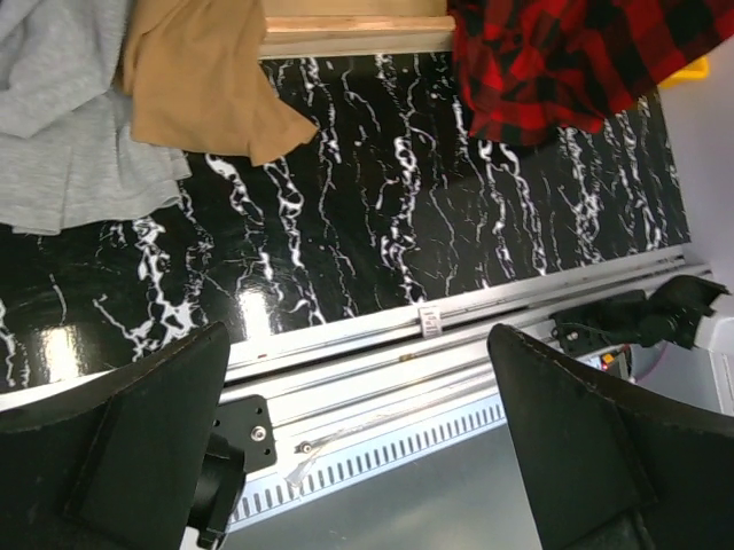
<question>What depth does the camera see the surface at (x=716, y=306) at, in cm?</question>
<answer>approx. 51.6 centimeters</answer>
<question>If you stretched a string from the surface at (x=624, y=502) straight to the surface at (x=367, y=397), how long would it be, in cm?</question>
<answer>approx. 42.5 centimeters</answer>
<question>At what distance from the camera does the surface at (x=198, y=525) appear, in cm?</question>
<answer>approx. 26.6 centimeters</answer>
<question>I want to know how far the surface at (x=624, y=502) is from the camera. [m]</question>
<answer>approx. 0.077 meters</answer>
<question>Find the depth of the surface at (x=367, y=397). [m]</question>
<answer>approx. 0.490 meters</answer>
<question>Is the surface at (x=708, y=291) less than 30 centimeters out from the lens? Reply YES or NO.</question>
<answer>NO</answer>
